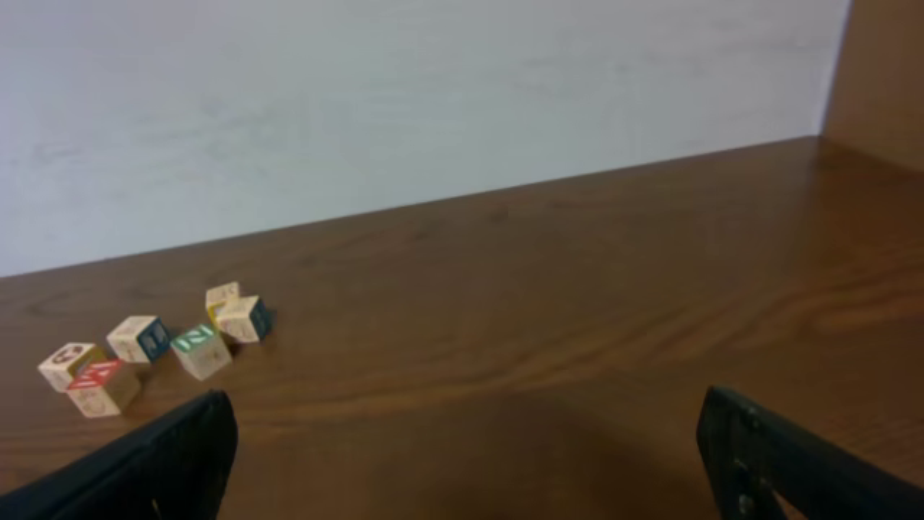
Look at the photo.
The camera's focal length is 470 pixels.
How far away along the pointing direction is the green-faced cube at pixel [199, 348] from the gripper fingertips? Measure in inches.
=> Roughly 9.2 inches.
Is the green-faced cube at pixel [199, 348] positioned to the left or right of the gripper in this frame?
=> Left, that's it.
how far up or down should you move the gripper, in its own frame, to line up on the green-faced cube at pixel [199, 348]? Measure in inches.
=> It's 5.8 inches down in the gripper's frame.
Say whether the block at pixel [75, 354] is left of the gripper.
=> yes
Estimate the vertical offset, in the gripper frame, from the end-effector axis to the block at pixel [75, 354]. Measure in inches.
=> Move 6.2 inches down.
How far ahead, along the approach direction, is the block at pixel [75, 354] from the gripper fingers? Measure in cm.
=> Approximately 23.8 centimeters.
